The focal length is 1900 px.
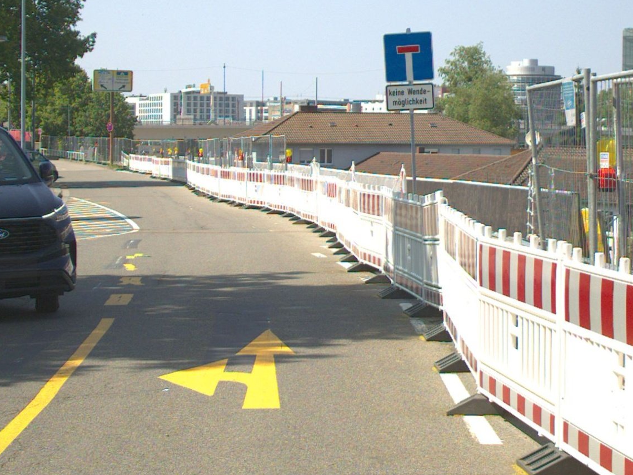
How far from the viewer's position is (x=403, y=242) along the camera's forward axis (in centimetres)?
2144

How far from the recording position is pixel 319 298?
2005 cm

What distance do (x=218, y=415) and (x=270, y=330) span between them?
17.2 feet

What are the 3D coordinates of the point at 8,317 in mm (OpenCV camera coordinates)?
(-2969, 763, 18413)

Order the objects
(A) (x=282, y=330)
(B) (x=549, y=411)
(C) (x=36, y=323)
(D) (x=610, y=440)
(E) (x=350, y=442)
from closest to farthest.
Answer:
(D) (x=610, y=440) → (B) (x=549, y=411) → (E) (x=350, y=442) → (A) (x=282, y=330) → (C) (x=36, y=323)

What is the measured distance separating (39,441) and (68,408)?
4.64 ft

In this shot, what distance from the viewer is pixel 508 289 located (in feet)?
35.2

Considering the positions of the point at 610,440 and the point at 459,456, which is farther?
the point at 459,456

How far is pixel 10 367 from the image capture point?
14471mm

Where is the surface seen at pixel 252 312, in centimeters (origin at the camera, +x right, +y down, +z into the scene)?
(-62, 72, 1844)

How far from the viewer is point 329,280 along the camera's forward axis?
22.6 metres

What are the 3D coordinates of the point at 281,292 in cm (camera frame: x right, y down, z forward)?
(-38, 60, 2085)

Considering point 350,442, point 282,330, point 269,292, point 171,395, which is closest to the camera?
point 350,442

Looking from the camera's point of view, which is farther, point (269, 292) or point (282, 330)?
point (269, 292)

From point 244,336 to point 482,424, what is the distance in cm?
554

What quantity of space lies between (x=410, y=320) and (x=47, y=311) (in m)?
3.88

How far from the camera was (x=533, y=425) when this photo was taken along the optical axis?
1087cm

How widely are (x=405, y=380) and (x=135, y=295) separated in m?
8.01

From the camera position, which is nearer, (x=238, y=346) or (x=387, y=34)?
(x=238, y=346)

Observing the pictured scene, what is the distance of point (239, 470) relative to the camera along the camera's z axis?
9.57 metres

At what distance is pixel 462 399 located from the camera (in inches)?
476

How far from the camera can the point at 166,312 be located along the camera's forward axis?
1861 cm

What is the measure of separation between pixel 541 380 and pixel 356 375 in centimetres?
352
